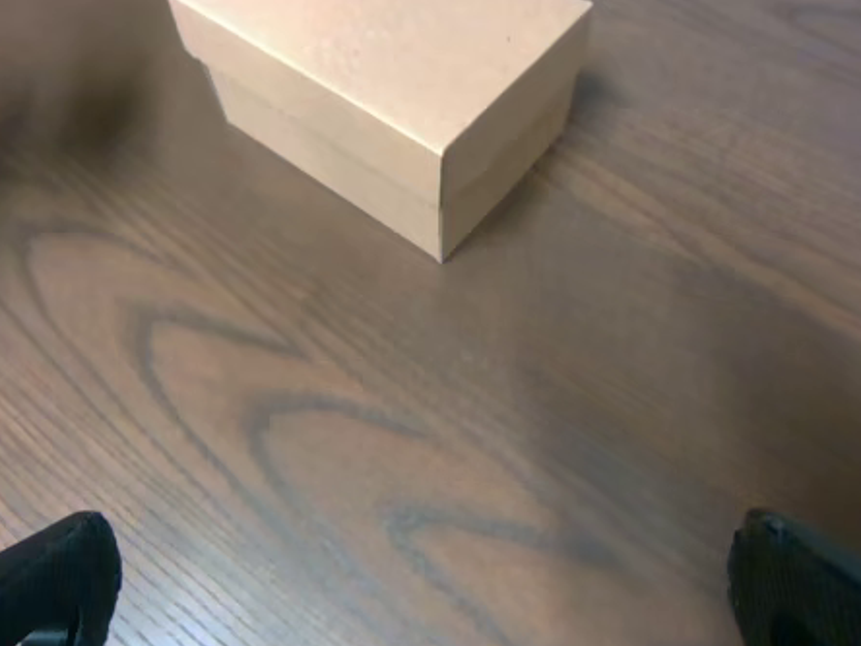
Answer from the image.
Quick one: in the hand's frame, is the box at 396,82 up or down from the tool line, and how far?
Up: 2.1 in.

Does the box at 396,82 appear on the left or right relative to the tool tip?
Left.

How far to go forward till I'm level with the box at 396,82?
Approximately 10.2 in.

